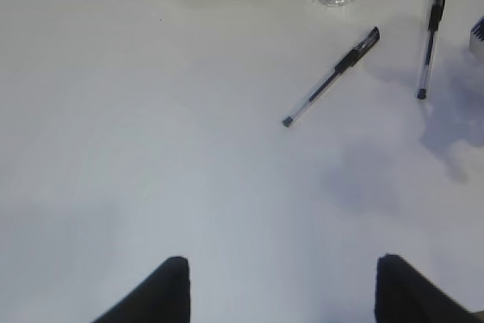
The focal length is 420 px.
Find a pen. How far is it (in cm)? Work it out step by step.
Position in the image: (362, 48)
Edges: (284, 125), (379, 31)
Size in the image = √((379 − 284)² + (125 − 31)²) = 134 px
Actual size ≈ 14.9 cm
Depth = focal length × actual size / size in the image = 420 × 14.9 / 134 = 46.7 cm
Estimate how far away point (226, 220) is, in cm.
40.4
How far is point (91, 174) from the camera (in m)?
0.410
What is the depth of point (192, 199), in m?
0.408
